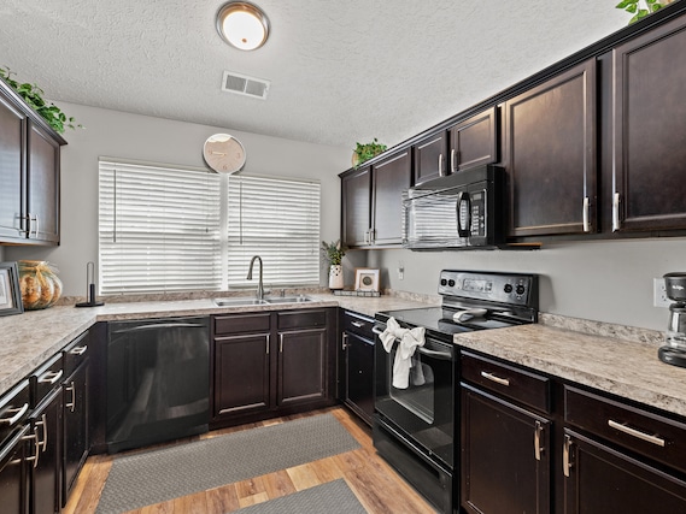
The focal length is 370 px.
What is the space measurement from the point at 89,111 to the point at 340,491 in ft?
11.0

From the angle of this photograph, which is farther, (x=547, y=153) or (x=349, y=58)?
(x=349, y=58)

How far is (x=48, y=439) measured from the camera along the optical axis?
1585 mm

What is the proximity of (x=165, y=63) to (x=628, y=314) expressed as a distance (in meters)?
2.93

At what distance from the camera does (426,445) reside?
1979mm

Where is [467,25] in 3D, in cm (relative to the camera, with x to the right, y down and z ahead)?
(64, -118, 184)

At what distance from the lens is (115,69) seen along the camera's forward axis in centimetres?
241

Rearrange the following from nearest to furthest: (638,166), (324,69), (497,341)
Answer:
(638,166)
(497,341)
(324,69)

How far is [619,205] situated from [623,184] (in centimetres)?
8

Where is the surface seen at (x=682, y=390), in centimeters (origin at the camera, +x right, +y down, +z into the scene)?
(98, 39, 101)

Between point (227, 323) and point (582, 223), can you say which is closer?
point (582, 223)

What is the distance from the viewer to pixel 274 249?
370 cm

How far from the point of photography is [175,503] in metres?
1.99

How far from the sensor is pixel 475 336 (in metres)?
1.75

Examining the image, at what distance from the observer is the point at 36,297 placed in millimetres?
2561

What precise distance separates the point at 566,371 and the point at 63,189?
11.7 feet

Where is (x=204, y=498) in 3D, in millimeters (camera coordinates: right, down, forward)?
(-749, 1316, 2022)

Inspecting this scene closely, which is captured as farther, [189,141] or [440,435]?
[189,141]

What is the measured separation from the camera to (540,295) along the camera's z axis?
6.87ft

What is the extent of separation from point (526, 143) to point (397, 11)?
91cm

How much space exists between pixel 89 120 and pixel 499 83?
3142mm

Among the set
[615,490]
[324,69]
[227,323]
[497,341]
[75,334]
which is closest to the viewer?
[615,490]

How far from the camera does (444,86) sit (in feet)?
8.11
